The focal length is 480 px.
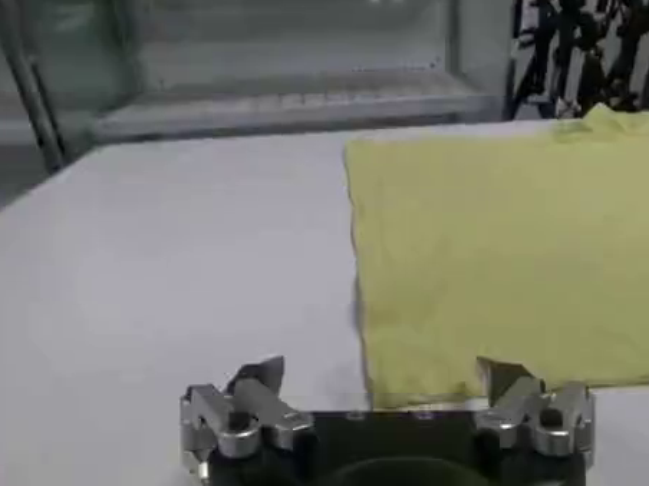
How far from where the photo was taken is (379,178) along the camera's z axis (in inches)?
18.73

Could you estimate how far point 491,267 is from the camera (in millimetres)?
316

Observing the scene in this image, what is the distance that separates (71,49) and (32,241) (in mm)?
832

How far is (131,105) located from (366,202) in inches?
40.15

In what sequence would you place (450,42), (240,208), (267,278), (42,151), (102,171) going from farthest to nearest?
(450,42), (42,151), (102,171), (240,208), (267,278)

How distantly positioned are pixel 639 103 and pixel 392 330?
127.5cm

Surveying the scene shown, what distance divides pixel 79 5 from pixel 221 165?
0.848 metres

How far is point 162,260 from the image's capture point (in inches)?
14.70

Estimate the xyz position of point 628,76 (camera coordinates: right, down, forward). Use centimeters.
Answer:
(77.9, -42.7, 117.2)

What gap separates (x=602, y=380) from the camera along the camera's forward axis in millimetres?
218

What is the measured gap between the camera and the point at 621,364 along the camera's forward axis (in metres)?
0.225

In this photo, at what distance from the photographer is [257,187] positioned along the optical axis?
1.623 ft

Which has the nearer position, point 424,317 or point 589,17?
point 424,317

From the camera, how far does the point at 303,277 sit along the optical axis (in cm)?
33.5

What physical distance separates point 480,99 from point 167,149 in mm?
708

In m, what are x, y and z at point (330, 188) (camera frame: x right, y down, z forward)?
(0.007, -0.054, 0.476)

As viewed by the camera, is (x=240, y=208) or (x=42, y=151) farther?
(x=42, y=151)

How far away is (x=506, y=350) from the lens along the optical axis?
24.2 centimetres

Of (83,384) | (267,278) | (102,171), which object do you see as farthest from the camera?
(102,171)

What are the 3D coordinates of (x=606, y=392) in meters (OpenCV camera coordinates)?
(0.134, 0.071, 0.215)

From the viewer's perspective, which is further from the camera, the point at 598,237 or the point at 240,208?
the point at 240,208

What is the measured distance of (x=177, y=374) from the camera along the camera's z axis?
25.6 centimetres

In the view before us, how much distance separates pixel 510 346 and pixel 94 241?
34.2 centimetres
